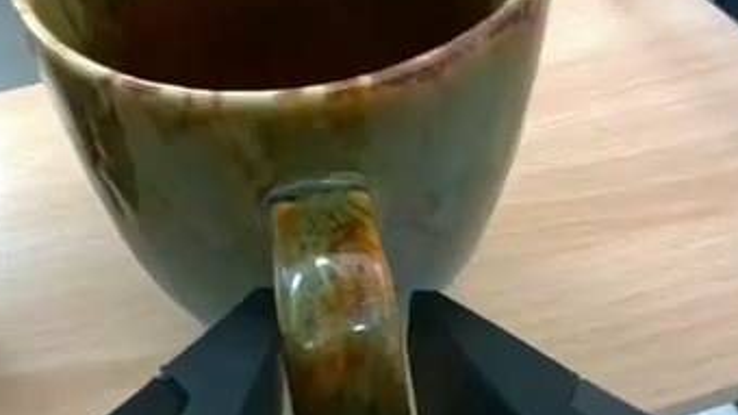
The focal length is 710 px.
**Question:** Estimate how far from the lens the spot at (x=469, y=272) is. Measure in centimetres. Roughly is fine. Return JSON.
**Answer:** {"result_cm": 21}

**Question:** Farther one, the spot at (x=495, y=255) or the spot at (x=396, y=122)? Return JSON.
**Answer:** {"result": "spot at (x=495, y=255)"}

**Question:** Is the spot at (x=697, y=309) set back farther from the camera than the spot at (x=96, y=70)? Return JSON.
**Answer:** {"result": true}

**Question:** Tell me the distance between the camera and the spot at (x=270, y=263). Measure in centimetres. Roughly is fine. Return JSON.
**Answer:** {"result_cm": 12}

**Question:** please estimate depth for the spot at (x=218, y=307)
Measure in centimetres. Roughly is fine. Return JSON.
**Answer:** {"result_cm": 13}

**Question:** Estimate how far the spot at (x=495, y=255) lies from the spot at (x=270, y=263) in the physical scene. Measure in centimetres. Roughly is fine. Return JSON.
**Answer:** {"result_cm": 11}

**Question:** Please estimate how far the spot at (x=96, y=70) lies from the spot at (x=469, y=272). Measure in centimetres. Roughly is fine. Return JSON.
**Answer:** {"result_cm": 14}

